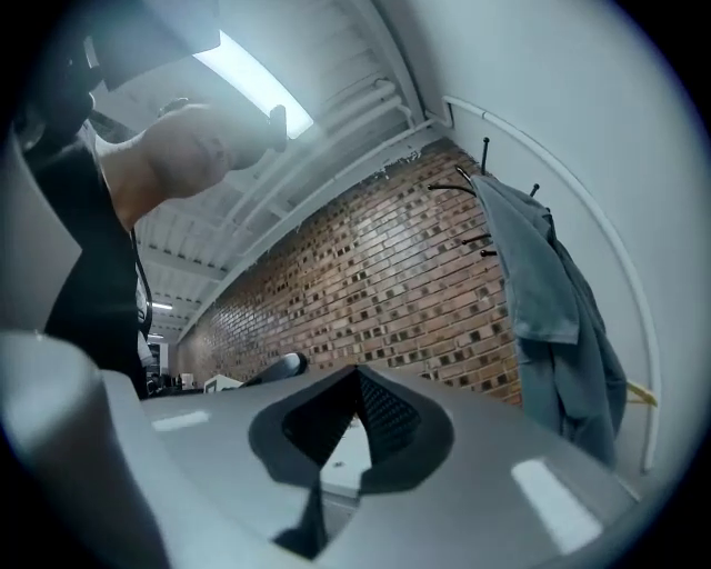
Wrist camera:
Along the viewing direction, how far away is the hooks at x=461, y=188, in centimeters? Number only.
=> 50.7
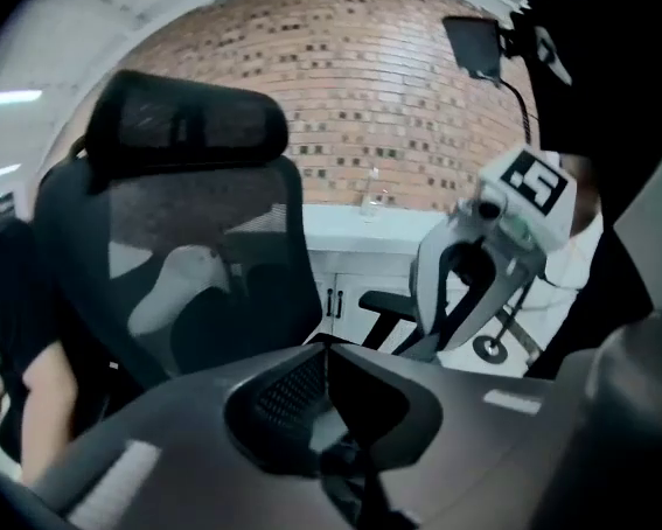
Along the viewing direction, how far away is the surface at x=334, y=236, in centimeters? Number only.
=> 47.4
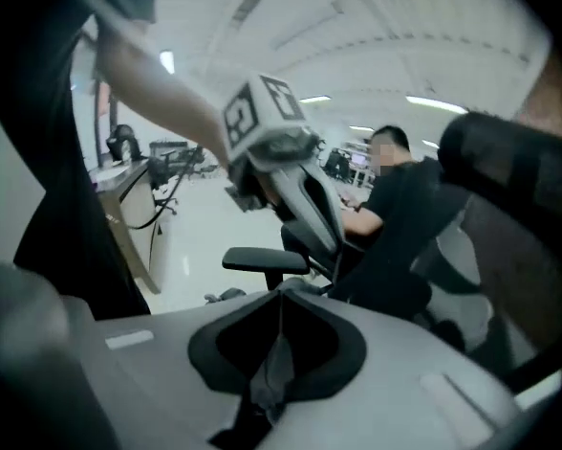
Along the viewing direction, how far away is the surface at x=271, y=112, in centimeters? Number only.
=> 8.9
